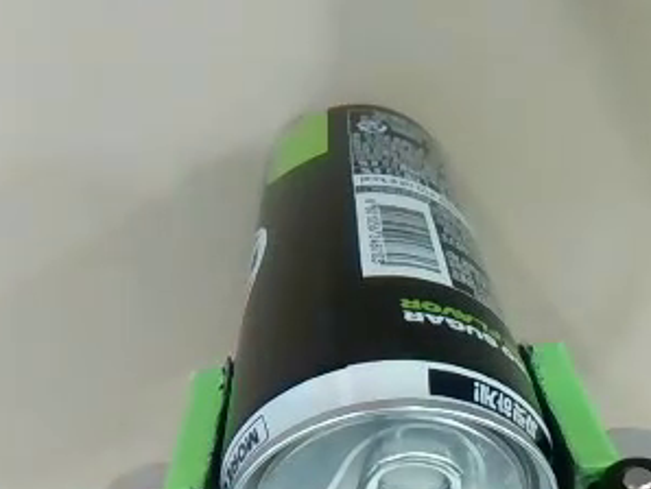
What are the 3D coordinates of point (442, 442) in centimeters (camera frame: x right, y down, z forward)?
(1.7, 3.0, 11.6)

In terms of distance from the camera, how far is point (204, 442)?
130 millimetres

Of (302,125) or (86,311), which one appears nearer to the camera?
(302,125)

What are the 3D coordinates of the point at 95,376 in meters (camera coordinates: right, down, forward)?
(-0.084, 0.049, 0.278)

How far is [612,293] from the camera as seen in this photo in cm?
25.8

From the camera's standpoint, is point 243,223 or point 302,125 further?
point 243,223

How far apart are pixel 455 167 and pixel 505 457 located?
0.138 metres

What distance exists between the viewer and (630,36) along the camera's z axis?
0.222 meters

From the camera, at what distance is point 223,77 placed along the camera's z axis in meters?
0.232

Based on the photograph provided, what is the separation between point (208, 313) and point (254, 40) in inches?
3.68

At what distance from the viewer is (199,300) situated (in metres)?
0.263

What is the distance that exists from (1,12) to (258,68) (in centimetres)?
8.4

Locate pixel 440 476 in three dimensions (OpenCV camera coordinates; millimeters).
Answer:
(18, 37, 119)

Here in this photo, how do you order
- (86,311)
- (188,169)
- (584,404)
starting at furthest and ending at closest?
1. (86,311)
2. (188,169)
3. (584,404)

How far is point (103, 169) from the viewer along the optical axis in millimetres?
245

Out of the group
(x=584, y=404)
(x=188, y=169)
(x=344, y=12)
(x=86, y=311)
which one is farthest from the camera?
(x=86, y=311)

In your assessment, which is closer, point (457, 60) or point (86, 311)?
point (457, 60)

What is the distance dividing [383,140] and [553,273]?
8.6 cm

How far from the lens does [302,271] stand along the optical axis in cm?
15.2

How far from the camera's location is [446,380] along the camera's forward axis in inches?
4.56

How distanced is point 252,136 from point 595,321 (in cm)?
13.3

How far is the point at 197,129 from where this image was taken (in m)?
0.239

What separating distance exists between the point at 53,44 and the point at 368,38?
0.097 m
